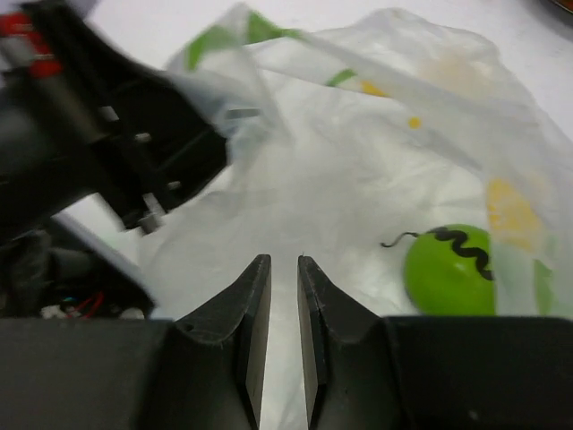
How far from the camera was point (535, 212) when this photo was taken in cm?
28.2

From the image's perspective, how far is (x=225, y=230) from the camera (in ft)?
1.172

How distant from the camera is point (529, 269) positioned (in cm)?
26.9

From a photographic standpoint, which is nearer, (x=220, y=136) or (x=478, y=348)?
(x=478, y=348)

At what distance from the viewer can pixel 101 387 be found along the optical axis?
0.097 ft

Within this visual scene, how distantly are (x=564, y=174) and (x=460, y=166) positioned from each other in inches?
3.08

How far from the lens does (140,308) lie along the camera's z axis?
0.385 m

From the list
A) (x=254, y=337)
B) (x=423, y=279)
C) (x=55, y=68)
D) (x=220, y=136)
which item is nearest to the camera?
(x=254, y=337)

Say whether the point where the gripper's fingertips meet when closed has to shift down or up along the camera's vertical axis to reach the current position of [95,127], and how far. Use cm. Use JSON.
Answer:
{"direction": "up", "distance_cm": 5.5}

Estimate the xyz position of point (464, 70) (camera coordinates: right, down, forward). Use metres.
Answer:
(0.180, -0.142, 0.347)

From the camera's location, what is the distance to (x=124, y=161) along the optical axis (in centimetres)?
15.0

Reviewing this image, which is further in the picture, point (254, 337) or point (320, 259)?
point (320, 259)

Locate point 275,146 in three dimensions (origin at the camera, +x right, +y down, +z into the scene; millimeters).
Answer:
(-9, -73, 387)

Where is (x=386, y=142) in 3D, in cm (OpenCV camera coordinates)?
(10.0, -6.9, 34.3)

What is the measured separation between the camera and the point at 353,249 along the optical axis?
333 mm

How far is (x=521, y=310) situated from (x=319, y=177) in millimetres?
204

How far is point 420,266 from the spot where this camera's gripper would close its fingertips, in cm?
16.8

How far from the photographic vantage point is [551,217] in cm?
27.8

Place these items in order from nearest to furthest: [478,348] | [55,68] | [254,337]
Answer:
[478,348] → [254,337] → [55,68]

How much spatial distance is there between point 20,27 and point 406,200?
29.9 cm

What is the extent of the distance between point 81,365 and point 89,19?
655mm

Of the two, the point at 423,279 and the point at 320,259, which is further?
the point at 320,259

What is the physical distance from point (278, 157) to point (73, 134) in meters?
0.257

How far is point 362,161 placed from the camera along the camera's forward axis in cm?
34.8

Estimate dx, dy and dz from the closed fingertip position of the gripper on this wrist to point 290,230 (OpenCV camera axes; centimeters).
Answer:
(0.7, -0.4, 19.8)

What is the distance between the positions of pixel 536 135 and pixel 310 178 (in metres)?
0.207

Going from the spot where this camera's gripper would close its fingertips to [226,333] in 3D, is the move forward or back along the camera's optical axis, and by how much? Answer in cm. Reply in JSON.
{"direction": "back", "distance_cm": 8.1}
